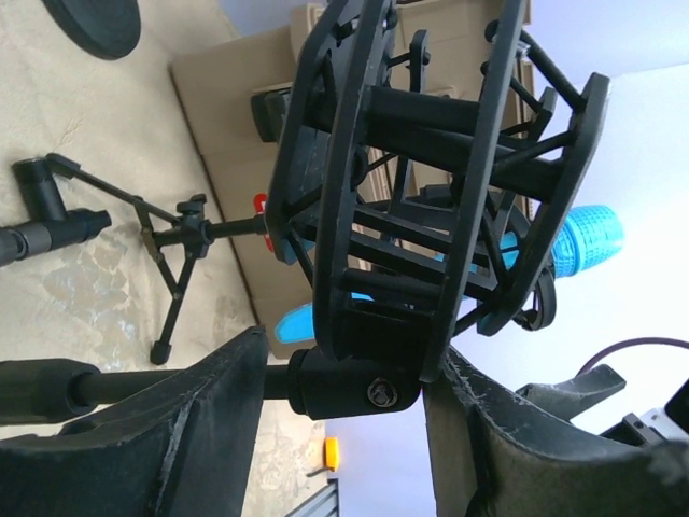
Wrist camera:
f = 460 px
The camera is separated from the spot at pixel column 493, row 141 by 7.7 centimeters.
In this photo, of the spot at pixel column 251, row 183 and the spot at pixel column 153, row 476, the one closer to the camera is the spot at pixel column 153, row 476.
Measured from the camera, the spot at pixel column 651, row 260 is 82.3 centimeters away.
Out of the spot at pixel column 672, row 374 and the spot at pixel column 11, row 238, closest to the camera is the spot at pixel column 11, row 238.
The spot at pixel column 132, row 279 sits 42.4 centimeters from the camera.
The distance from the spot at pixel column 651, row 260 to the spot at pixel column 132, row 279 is 85.8 centimeters.
